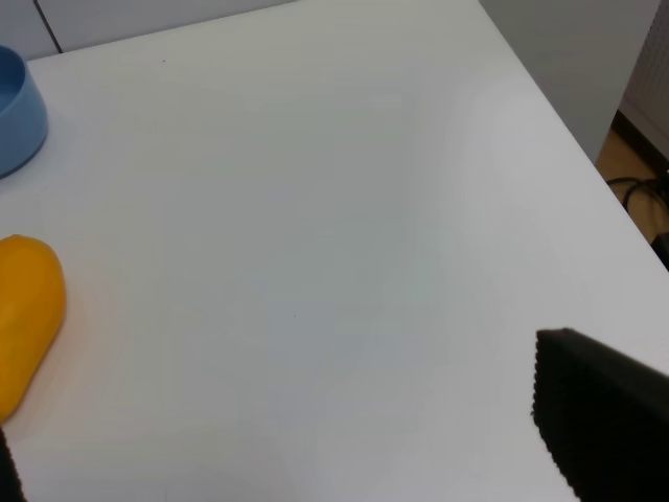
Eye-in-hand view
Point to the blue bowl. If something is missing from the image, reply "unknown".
(16, 109)
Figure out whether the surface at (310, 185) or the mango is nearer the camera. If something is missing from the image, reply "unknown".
The mango
